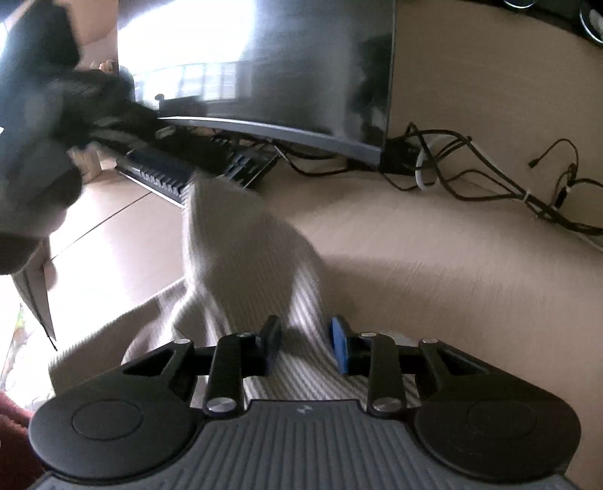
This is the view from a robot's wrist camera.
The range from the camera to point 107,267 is 30.4 centimeters.
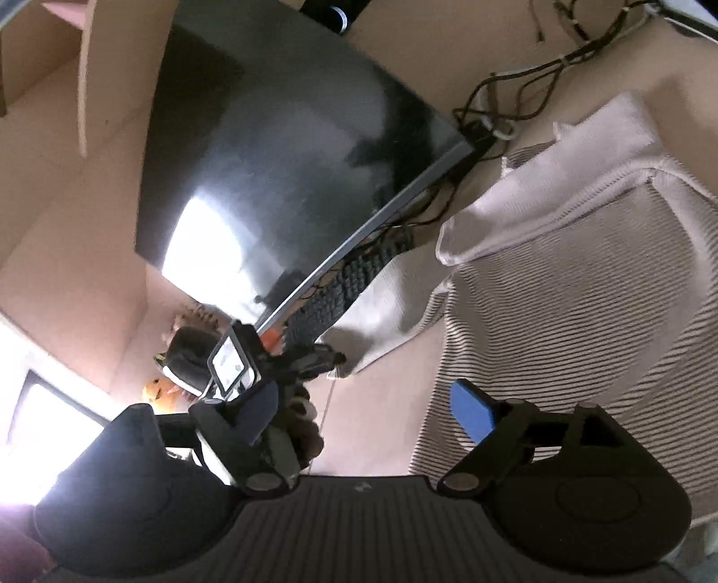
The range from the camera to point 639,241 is 19.4 centimeters.
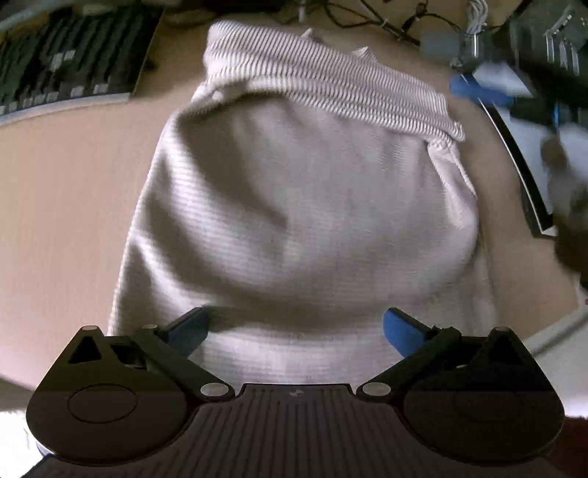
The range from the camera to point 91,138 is 19.2 centimeters.
